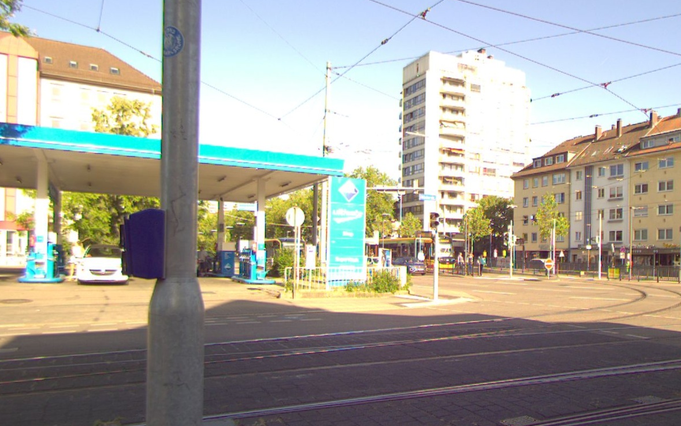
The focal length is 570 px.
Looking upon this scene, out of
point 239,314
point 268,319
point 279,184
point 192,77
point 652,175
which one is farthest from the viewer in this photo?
point 652,175

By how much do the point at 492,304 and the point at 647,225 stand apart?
6012 cm

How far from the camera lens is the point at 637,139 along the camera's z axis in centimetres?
6751

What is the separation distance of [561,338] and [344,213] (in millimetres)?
12023

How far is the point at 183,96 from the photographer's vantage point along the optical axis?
1805 millimetres

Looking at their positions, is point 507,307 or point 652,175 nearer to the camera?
point 507,307

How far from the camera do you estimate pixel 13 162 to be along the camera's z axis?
86.8 ft

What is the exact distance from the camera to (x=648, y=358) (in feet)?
22.9

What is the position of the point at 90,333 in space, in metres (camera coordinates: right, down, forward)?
(-4.13, 1.96, 10.13)

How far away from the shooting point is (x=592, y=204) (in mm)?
73416

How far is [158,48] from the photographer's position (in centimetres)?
167

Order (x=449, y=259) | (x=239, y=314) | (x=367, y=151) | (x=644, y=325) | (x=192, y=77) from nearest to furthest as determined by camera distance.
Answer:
(x=192, y=77)
(x=644, y=325)
(x=239, y=314)
(x=367, y=151)
(x=449, y=259)

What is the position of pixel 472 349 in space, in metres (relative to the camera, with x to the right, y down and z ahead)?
(1.89, 1.87, 7.88)

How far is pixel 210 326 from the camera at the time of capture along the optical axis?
11.1 m

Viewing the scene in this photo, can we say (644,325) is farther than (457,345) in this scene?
Yes

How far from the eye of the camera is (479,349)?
7.86m

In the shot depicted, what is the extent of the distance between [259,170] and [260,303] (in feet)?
35.7

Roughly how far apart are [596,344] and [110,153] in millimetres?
19662

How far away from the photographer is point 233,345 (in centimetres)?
819

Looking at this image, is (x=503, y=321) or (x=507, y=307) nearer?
(x=503, y=321)

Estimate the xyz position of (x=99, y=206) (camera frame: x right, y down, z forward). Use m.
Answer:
(-17.62, -0.34, 45.45)

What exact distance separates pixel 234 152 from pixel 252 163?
3.01 ft

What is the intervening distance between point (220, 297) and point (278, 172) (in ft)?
33.9
